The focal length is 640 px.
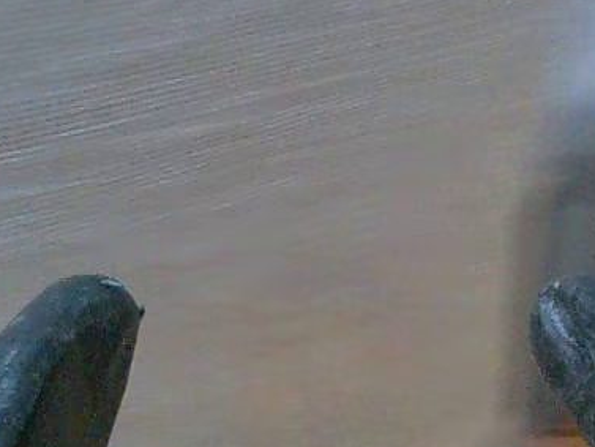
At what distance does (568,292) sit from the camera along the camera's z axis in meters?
0.093

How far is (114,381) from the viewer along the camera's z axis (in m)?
0.090

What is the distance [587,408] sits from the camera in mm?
87

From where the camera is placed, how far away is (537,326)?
3.98 inches

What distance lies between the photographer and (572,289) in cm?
9.3

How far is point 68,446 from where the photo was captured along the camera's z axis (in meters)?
0.071

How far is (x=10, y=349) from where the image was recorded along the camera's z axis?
7.0 cm
